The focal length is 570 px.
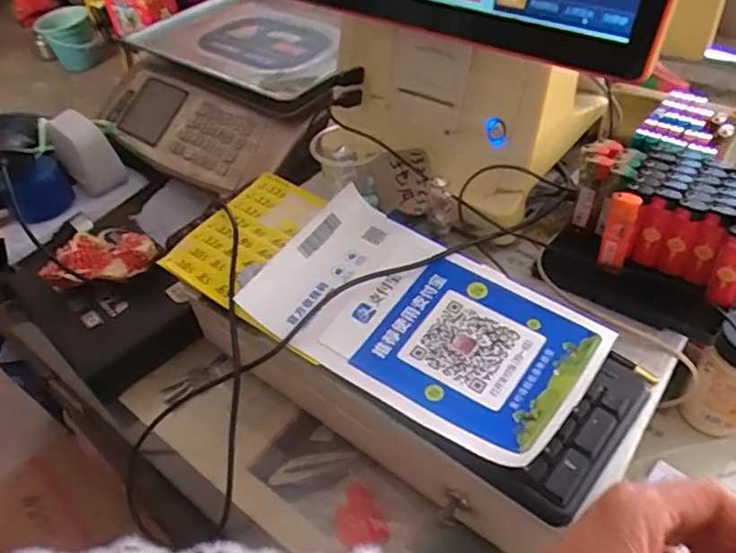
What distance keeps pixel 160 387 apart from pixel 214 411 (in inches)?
2.39

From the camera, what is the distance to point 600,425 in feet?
1.26

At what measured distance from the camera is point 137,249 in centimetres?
62.6

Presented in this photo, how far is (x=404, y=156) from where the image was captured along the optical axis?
551mm

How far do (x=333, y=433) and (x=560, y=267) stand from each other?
0.856 feet

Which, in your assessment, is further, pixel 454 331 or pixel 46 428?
pixel 46 428

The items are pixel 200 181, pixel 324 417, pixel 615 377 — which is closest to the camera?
pixel 615 377

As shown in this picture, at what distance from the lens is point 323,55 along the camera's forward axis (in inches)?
30.32

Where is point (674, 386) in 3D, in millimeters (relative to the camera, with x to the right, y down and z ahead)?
(276, 99, 518)

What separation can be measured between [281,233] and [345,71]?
6.97 inches

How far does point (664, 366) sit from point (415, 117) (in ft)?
1.01

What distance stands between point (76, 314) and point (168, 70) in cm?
44.3

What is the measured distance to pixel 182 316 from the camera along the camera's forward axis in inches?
23.41

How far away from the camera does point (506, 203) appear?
1.695 ft

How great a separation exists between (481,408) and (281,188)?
0.31 meters

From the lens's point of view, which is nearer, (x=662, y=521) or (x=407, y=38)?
(x=662, y=521)

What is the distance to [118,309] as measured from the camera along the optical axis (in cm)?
62.4

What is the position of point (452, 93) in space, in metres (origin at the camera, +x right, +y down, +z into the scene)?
(0.077, -0.165, 0.520)

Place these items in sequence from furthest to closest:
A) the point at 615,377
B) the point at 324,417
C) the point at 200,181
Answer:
the point at 200,181, the point at 324,417, the point at 615,377

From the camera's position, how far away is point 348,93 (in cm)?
57.4

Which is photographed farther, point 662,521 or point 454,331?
point 454,331

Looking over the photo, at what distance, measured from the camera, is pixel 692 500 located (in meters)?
0.26

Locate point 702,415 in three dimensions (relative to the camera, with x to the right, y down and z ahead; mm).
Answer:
(289, 120, 496)
